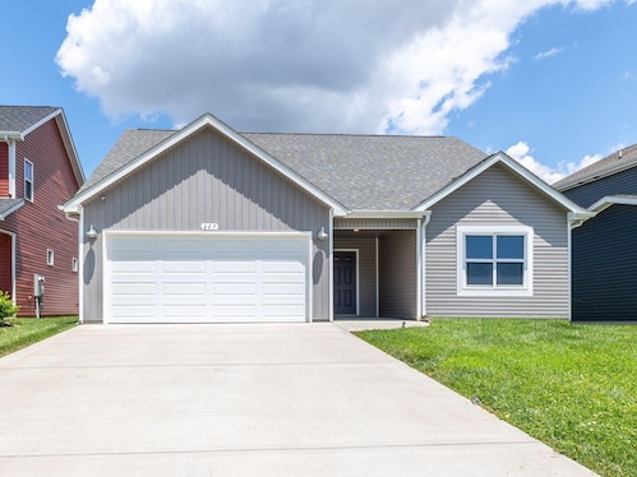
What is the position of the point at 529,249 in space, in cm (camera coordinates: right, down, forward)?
(539, 28, 1378)

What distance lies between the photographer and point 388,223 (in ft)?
44.9

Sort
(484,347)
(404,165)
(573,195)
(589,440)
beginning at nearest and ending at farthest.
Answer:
1. (589,440)
2. (484,347)
3. (404,165)
4. (573,195)

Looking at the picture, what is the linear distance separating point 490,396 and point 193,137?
964 cm

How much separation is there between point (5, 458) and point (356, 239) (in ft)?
42.5

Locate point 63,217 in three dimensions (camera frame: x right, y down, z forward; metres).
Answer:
(-10.04, -0.83, 21.21)

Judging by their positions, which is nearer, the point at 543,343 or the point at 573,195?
the point at 543,343

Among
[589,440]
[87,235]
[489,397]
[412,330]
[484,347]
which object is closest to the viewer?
[589,440]

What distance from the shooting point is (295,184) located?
42.7ft

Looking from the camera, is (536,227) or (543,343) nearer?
(543,343)

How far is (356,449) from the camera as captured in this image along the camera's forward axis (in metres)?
4.17

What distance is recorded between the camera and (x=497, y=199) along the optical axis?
1379 cm

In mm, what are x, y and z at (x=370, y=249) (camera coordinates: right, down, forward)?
(1603, 334, 16483)

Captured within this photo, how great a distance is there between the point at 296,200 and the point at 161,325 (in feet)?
14.1

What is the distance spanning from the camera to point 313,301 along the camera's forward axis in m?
13.0

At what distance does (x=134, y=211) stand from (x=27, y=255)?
7.42 meters

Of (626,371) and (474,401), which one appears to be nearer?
(474,401)

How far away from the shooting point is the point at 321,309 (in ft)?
42.9

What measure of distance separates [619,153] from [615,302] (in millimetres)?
6470

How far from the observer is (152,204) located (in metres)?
12.7

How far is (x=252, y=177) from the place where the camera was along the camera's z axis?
42.7 ft

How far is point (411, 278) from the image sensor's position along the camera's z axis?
1394cm

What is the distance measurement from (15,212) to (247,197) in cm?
854
